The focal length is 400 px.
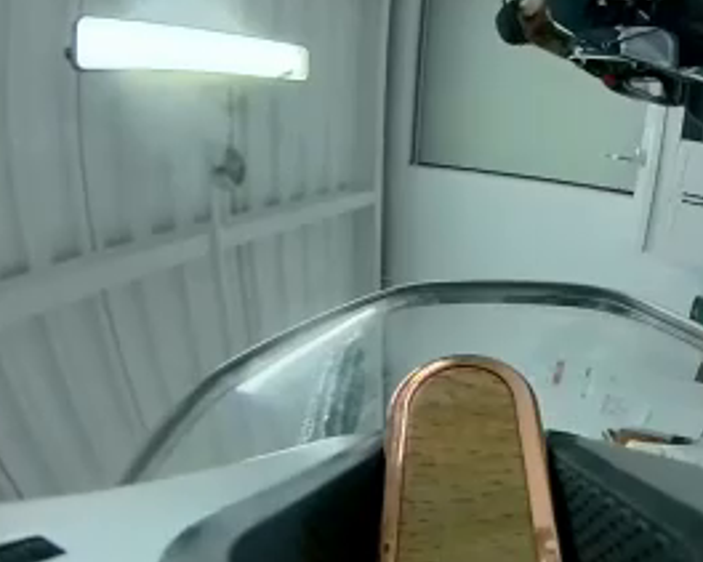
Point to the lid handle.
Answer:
[467, 515]

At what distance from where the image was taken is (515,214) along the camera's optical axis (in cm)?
270.7

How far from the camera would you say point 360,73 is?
2.87 meters

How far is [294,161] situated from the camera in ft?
8.72

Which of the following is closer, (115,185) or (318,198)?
(115,185)

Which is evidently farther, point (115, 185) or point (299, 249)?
point (299, 249)

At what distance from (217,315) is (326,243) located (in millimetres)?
1015

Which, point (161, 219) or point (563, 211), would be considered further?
point (563, 211)

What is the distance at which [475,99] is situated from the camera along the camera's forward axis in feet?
8.86

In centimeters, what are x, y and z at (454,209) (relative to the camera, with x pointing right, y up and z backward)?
(78.0, 55.6, -300.6)

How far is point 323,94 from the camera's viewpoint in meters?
2.68

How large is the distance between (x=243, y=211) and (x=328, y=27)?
1392 millimetres

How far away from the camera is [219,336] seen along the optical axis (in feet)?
8.22

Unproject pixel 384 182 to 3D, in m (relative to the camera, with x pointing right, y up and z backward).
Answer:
(0.259, 0.823, -3.316)

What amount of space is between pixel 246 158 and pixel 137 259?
900mm

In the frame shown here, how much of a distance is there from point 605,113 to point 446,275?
1759 mm

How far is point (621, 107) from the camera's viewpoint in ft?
6.78

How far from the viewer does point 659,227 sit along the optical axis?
167.5 cm
